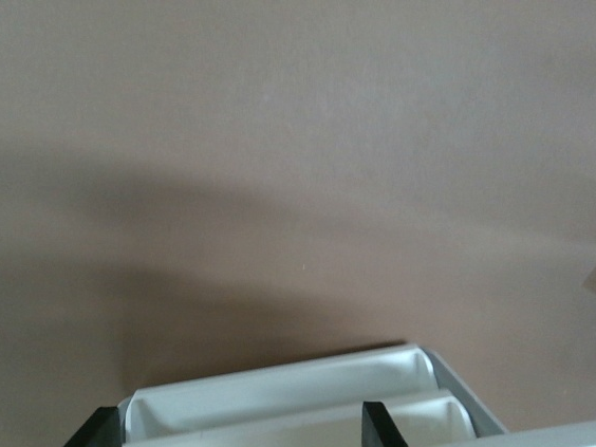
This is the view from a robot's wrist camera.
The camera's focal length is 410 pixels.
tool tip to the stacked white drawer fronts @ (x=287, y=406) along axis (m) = 0.182
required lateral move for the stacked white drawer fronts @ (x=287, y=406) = right
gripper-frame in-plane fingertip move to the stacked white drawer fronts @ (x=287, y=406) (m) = right 0.026, then down 0.082
